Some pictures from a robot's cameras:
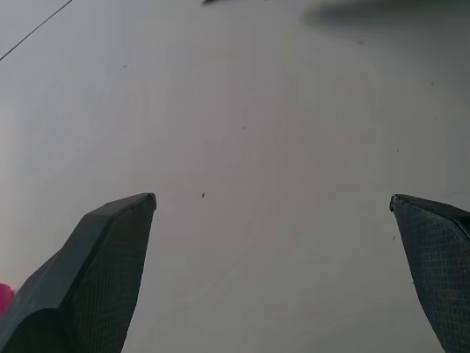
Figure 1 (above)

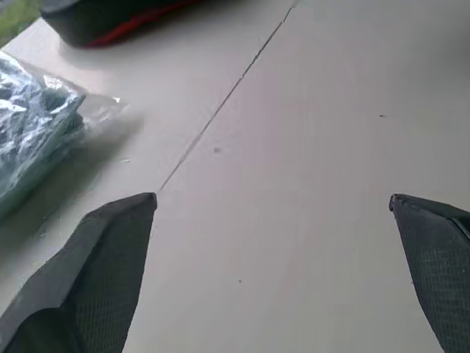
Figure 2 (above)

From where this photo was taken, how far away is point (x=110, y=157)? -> approx. 0.280 meters
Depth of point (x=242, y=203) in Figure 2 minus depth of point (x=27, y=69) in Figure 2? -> approx. -0.082 meters
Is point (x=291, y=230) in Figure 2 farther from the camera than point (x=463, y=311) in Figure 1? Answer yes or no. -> yes
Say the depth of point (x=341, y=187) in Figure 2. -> approx. 0.197 meters
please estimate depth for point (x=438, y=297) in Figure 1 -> approx. 0.077 meters
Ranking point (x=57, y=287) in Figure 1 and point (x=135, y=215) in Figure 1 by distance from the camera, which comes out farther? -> point (x=135, y=215) in Figure 1
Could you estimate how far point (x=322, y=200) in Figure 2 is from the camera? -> approx. 0.195 meters
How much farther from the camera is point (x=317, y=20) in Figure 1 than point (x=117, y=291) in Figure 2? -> 0.171 meters
